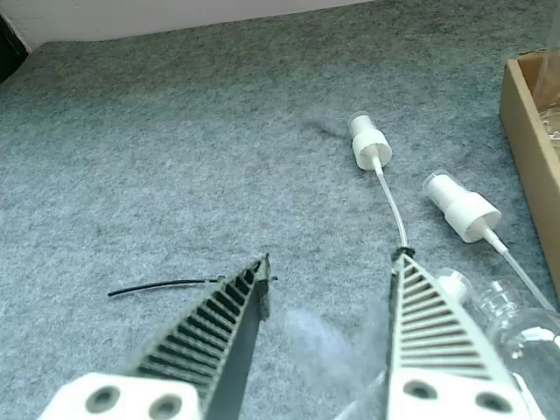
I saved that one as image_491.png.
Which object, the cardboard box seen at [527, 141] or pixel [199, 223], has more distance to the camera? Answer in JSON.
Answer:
{"value": "pixel [199, 223]"}
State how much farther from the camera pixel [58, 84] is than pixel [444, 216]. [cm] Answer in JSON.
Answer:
{"value_cm": 21.3}
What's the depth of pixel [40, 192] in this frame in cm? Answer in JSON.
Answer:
{"value_cm": 33.2}
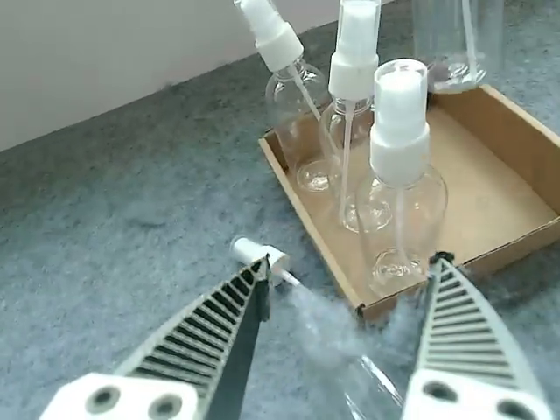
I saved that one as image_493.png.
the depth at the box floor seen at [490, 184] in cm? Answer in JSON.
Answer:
{"value_cm": 26.7}
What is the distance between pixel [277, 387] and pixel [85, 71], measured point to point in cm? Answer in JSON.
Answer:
{"value_cm": 36.5}
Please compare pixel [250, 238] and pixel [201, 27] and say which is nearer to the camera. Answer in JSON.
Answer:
{"value": "pixel [250, 238]"}
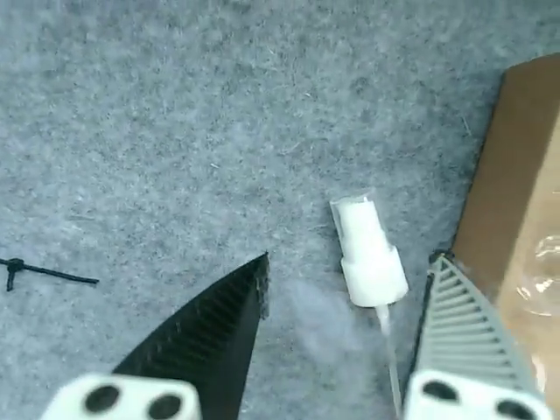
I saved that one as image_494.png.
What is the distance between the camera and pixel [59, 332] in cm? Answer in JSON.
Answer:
{"value_cm": 17.1}
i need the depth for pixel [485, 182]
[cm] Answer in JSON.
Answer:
{"value_cm": 14.6}
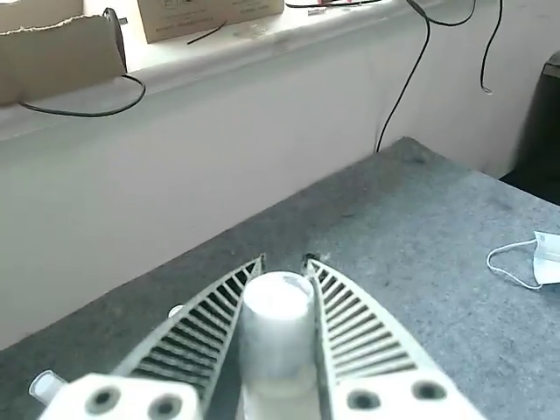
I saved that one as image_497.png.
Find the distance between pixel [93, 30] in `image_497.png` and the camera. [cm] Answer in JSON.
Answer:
{"value_cm": 30.2}
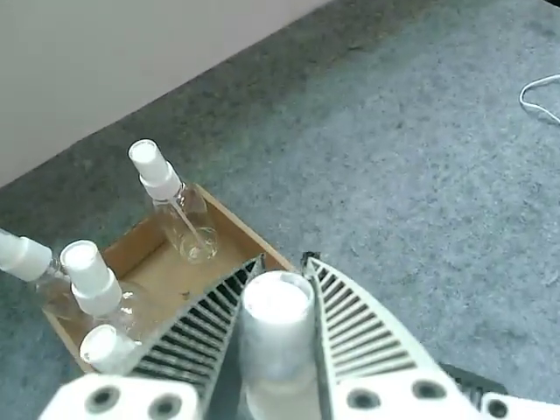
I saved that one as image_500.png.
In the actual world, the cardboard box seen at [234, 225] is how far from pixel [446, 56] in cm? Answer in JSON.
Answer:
{"value_cm": 33.3}
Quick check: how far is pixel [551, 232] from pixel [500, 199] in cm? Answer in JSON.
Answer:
{"value_cm": 4.9}
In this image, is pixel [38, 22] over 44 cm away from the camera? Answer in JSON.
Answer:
{"value": false}
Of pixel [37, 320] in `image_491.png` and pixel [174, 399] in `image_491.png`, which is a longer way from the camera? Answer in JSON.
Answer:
{"value": "pixel [37, 320] in `image_491.png`"}
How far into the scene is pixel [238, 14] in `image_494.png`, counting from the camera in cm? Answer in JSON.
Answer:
{"value_cm": 14.2}
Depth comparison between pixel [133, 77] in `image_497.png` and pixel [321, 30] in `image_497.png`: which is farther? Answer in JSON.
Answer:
{"value": "pixel [321, 30] in `image_497.png`"}
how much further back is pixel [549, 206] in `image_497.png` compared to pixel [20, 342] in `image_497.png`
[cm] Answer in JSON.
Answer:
{"value_cm": 11.8}
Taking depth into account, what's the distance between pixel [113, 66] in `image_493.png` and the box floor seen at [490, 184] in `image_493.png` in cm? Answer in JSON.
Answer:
{"value_cm": 37.1}
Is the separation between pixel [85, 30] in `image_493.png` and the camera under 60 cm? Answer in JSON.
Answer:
{"value": true}
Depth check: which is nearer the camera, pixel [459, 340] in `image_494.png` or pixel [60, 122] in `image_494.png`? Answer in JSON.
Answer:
{"value": "pixel [459, 340] in `image_494.png`"}
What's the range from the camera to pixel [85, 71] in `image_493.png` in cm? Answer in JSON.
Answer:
{"value_cm": 40.9}
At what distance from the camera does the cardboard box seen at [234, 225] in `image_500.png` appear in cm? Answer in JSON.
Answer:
{"value_cm": 32.6}
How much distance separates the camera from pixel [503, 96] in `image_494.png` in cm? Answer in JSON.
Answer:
{"value_cm": 14.5}
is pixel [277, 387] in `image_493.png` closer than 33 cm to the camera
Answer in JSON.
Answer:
{"value": true}
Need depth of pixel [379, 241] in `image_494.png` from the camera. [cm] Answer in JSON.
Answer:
{"value_cm": 14.3}
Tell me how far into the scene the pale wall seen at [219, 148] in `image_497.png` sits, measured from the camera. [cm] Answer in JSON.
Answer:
{"value_cm": 50.6}
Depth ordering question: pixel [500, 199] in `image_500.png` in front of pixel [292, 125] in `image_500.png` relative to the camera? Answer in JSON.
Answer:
{"value": true}
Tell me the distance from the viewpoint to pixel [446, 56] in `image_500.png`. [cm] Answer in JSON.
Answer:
{"value_cm": 46.5}
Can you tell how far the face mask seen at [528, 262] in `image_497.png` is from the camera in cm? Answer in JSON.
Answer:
{"value_cm": 49.7}
